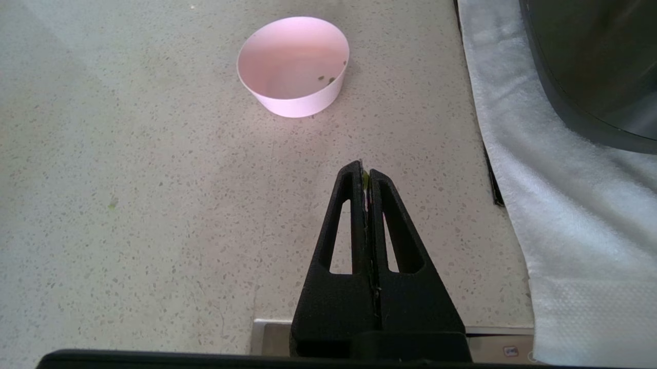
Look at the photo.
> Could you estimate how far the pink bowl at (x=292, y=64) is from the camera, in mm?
384 mm.
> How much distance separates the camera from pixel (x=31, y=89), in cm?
The depth is 42.0 cm.
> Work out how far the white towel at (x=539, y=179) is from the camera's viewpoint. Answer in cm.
Its depth is about 29.8 cm.
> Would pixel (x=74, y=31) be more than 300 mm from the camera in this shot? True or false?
True
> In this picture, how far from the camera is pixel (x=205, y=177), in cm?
Roughly 34.8 cm.
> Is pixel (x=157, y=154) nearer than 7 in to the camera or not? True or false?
False
